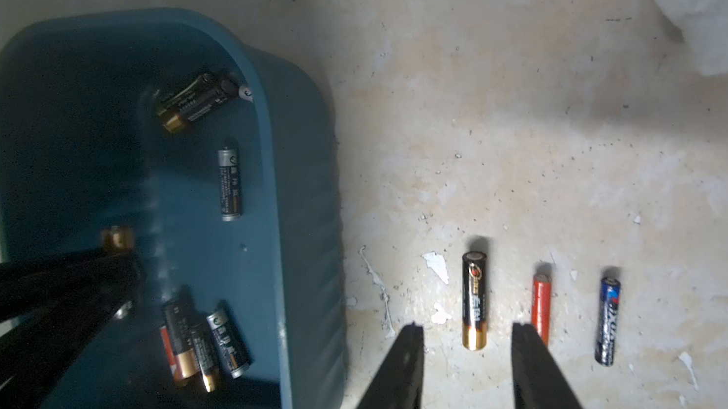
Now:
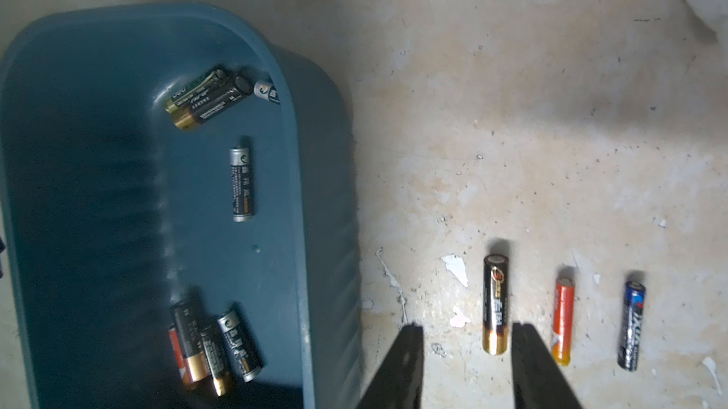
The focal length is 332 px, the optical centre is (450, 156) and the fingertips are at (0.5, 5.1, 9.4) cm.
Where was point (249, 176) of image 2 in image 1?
[237, 176]
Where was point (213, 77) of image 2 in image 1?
[200, 80]
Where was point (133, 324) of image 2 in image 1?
[125, 322]
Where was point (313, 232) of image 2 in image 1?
[290, 229]
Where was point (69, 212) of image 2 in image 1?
[62, 212]
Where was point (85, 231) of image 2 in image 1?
[78, 231]
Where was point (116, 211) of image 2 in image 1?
[108, 211]
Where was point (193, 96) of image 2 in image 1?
[181, 99]
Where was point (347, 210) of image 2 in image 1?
[329, 209]
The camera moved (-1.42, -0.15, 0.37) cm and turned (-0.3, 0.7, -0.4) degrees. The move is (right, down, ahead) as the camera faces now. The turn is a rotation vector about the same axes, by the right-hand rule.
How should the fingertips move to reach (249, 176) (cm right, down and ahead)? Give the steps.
Same point in image 1: (237, 176)
Lens distortion: small
Without the rotation = (237, 176) rotated by (0.3, -0.7, 0.4) degrees = (231, 173)
Parallax in x = 231 − 249 = -18 px
Pixels from centre = 231 − 450 = -219 px
Depth = (focal length × move right − pixels from centre × move ahead) ÷ parallax = (332 × (-1.42) − (-219) × 0.37) ÷ (-18) = (-471.44 − (-81.03)) ÷ (-18) = -390.41 ÷ (-18) = 21.7 cm
Right of the camera = (x − centre x) × depth ÷ focal length = (249 − 450) × 21.7 ÷ 332 = -13.1 cm
Down from the camera = (y − centre y) × depth ÷ focal length = (176 − 156) × 21.7 ÷ 332 = 1.3 cm
Offset = (right, down, depth) − fingertips = (-13.1, 1.3, 21.7) − (0.5, 5.1, 9.4) = (-13.6, -3.8, 12.3) cm
Would closing now pinch that exact spot? no
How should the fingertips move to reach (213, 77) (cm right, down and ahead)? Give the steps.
Same point in image 1: (200, 80)
Lens distortion: small
Without the rotation = (200, 80) rotated by (0.3, -0.7, 0.4) degrees = (194, 76)
Parallax in x = 194 − 213 = -19 px
Pixels from centre = 194 − 450 = -256 px
Depth = (focal length × move right − pixels from centre × move ahead) ÷ parallax = (332 × (-1.42) − (-256) × 0.37) ÷ (-19) = (-471.44 − (-94.72)) ÷ (-19) = -376.72 ÷ (-19) = 19.8 cm
Right of the camera ≈ -14.2 cm
Down from the camera ≈ -4.4 cm
Offset = (right, down, depth) − fingertips = (-14.2, -4.4, 19.8) − (0.5, 5.1, 9.4) = (-14.7, -9.5, 10.4) cm
Would closing now pinch that exact spot? no
